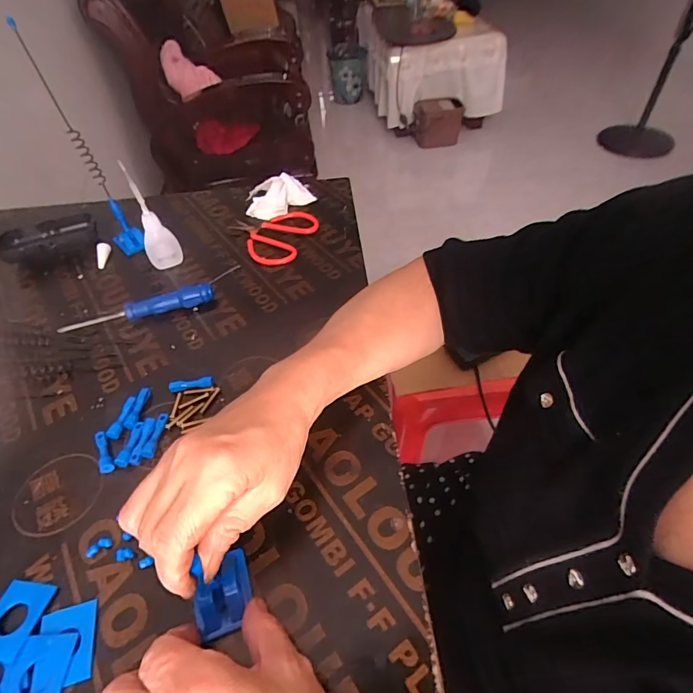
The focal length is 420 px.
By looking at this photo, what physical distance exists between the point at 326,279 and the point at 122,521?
1.008 feet

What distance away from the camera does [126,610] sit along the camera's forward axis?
10.44 inches

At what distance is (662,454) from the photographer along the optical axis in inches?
7.79

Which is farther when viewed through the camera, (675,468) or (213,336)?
(213,336)

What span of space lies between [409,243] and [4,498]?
1.93 m

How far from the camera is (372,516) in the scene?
11.67 inches

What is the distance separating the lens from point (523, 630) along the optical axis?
255 millimetres

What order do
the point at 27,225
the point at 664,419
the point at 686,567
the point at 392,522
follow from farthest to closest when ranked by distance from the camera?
the point at 27,225 > the point at 392,522 > the point at 664,419 > the point at 686,567

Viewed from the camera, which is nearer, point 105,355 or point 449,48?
point 105,355

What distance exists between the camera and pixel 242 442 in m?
0.24

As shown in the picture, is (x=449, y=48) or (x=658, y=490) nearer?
(x=658, y=490)

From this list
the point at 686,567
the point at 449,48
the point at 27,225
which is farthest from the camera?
the point at 449,48

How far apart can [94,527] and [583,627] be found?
0.31 meters

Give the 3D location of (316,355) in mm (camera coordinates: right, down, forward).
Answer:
(-22, 6, 304)

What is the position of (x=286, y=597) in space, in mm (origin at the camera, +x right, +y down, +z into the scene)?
(-38, 157, 266)

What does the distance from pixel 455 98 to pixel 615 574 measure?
261.7cm

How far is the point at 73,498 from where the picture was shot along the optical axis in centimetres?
31.6

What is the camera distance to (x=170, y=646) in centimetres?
20.4

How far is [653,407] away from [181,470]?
24.4 centimetres

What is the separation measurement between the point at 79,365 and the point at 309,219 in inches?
12.08

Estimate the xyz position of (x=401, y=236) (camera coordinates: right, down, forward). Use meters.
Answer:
(0.270, -0.538, 2.070)

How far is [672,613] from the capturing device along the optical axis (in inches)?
7.02

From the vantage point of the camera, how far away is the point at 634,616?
7.58 inches
